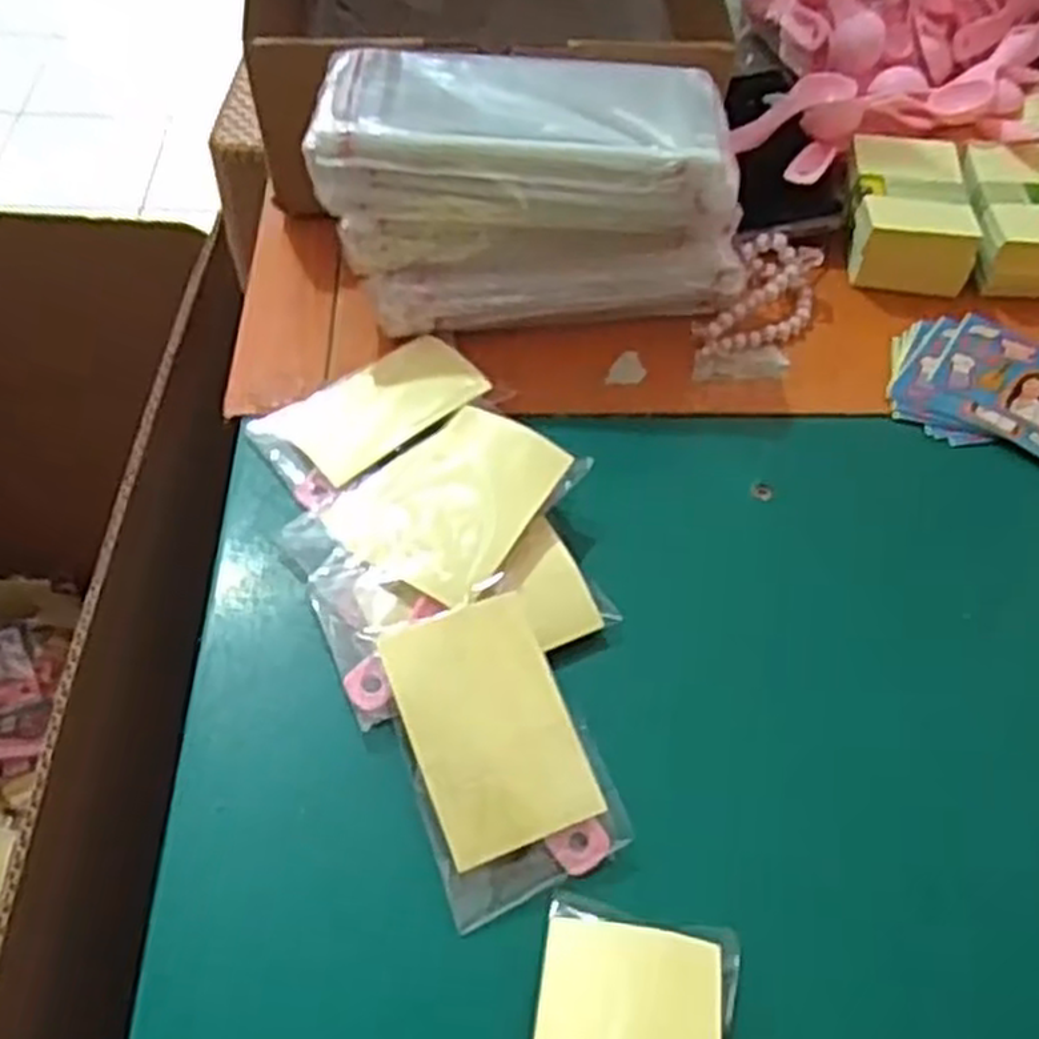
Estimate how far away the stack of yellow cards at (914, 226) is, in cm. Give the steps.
Edges: (915, 138), (915, 295)
True size ≈ 9.1 cm
Size in the image = 295 - 138 = 157 px
Focal length ≈ 980 px
Depth = focal length · true size / size in the image = 980 · 9.1 / 157 = 56.8 cm
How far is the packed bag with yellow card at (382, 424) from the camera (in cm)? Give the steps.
Edges: (274, 470), (455, 348)
True size ≈ 10.8 cm
Size in the image = √((455 - 274)² + (470 - 348)²) = 218 px
Depth = focal length · true size / size in the image = 980 · 10.8 / 218 = 48.6 cm
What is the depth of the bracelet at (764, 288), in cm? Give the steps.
Edges: (777, 230), (708, 358)
True size ≈ 8.0 cm
Size in the image = √((777 - 708)² + (358 - 230)²) = 145 px
Depth = focal length · true size / size in the image = 980 · 8.0 / 145 = 54.1 cm
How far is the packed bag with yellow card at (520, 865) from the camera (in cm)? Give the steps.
Edges: (463, 685), (540, 894)
True size ≈ 8.5 cm
Size in the image = √((540 - 463)² + (894 - 685)²) = 223 px
Depth = focal length · true size / size in the image = 980 · 8.5 / 223 = 37.4 cm
